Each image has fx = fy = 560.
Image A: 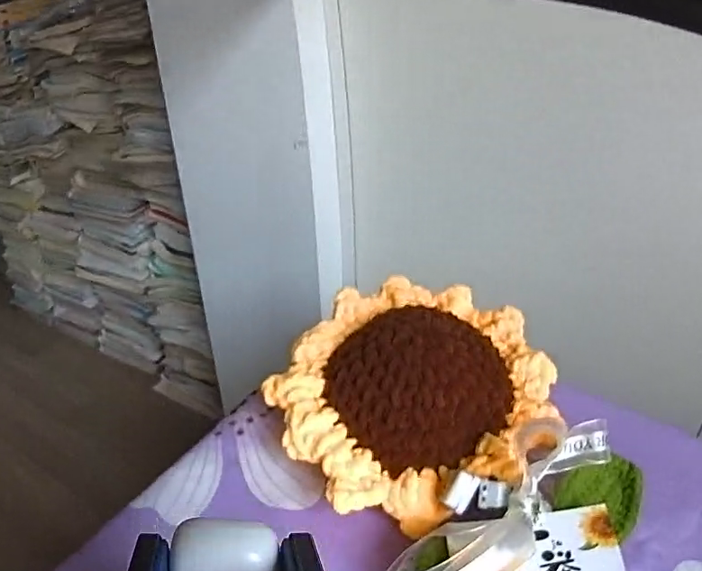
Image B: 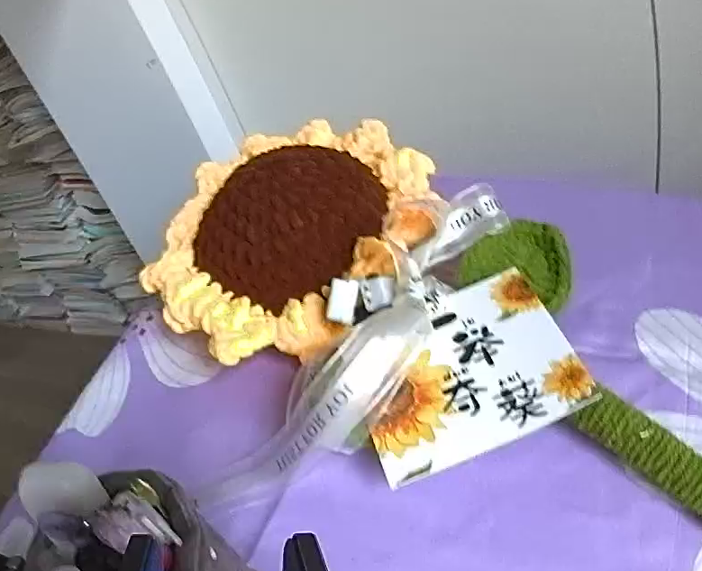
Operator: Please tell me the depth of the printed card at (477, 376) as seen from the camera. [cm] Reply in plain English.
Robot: 26.4cm.
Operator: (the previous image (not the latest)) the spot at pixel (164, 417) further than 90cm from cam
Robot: yes
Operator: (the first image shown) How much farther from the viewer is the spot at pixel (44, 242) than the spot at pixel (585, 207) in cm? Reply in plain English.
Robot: Roughly 69.5cm.
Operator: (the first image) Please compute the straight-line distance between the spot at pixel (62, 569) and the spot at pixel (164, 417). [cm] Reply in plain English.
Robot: approx 88.7cm
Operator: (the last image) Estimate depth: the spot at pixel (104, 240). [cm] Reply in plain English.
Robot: Roughly 103.4cm from the viewpoint.
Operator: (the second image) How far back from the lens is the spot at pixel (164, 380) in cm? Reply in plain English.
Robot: Maybe 35.6cm.
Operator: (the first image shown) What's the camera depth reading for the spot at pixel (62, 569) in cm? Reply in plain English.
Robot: That's 28.9cm.
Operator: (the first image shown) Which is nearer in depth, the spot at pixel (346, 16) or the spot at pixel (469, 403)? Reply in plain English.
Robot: Should be the spot at pixel (469, 403).
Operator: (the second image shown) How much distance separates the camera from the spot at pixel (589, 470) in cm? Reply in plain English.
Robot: That's 24.3cm.
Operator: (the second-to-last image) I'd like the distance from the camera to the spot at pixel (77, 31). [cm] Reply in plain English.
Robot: It's 86.9cm away.
